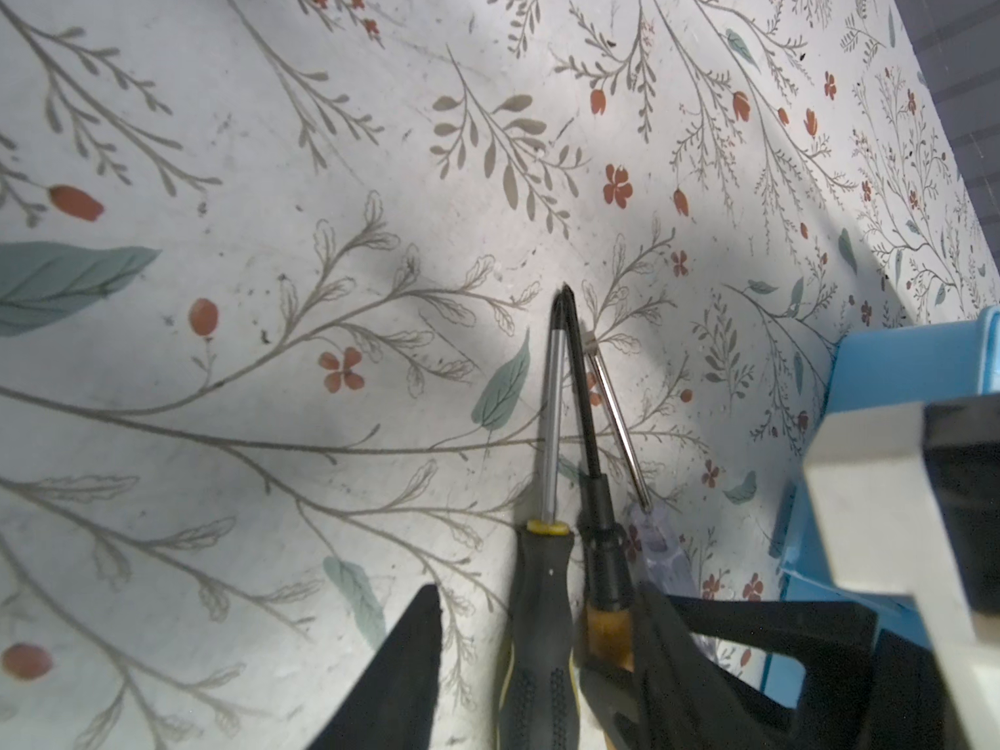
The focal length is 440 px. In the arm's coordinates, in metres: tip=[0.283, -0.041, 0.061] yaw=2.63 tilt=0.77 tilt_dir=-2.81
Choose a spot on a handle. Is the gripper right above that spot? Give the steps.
Handle: pixel (537, 724)
Spot straight below the gripper: (442, 546)
Error right in the picture ≈ 0.021 m
Error up in the picture ≈ -0.044 m
Picture right, in the arm's axes = (cos(yaw), sin(yaw)) = (cos(2.63), sin(2.63)) = (-0.872, 0.490)
Picture up, in the arm's axes = (-sin(yaw), cos(yaw)) = (-0.490, -0.872)
Move = error right × picture right + error up × picture up = 0.021 × (-0.872, 0.490) + (-0.044) × (-0.490, -0.872) = (0.003, 0.049) m
Goal = tip + move = (0.283, -0.041) + (0.003, 0.049) = (0.286, 0.008) m
Distance to move = √(0.003² + 0.049²) = 0.049 m
Lined up (within 0.02 m)? 0.049 ≥ 0.02, so no
